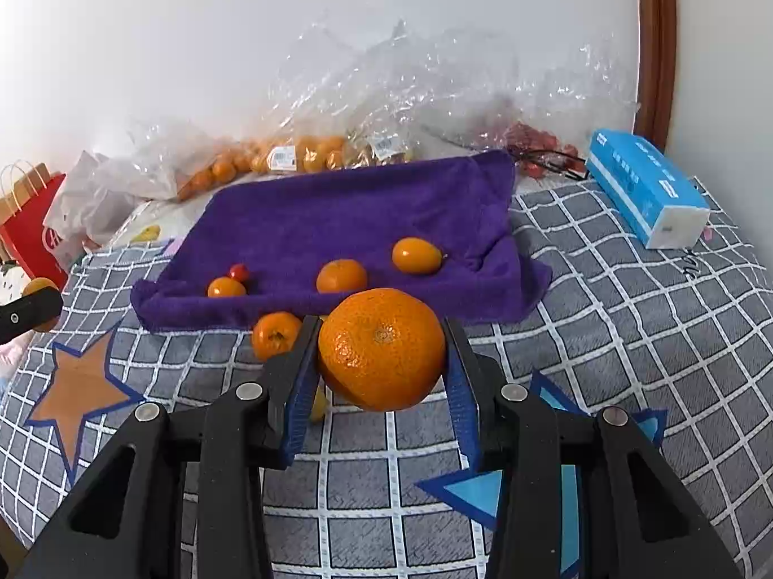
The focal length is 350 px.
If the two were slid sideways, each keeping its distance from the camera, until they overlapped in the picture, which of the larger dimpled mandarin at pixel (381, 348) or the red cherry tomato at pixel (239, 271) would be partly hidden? the red cherry tomato
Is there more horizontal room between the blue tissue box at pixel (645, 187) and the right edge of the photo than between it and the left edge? no
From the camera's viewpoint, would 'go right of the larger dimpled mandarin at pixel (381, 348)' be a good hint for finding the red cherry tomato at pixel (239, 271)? no
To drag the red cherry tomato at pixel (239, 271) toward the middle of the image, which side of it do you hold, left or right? right
